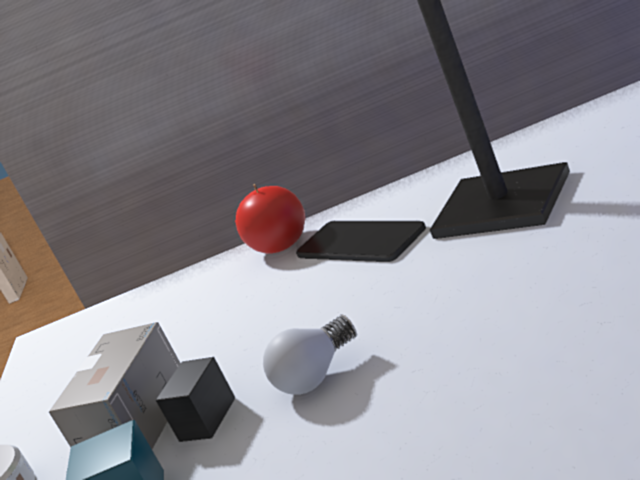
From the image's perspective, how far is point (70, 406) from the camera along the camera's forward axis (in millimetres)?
905

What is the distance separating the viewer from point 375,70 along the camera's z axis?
1520mm

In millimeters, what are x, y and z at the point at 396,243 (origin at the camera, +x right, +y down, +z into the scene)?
(81, 4, 1086)

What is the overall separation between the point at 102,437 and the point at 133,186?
744 millimetres

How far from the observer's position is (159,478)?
86.9 cm

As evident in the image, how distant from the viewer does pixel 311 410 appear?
0.89 meters

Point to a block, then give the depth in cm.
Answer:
(196, 399), 89.9 cm

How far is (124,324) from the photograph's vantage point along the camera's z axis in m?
1.20

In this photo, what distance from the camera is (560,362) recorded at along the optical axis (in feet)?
2.66

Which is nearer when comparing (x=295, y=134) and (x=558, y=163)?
(x=558, y=163)

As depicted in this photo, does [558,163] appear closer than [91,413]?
No

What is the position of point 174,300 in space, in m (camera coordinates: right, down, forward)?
(-0.171, 0.071, 1.202)

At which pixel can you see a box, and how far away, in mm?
[118, 385], 907 mm

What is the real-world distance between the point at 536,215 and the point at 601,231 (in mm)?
72

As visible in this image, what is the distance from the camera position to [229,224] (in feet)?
5.24

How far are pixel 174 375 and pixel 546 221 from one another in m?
0.39

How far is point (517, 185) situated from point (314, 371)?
1.090ft

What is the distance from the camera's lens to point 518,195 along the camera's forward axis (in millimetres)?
1057

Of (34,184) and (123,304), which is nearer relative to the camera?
(123,304)
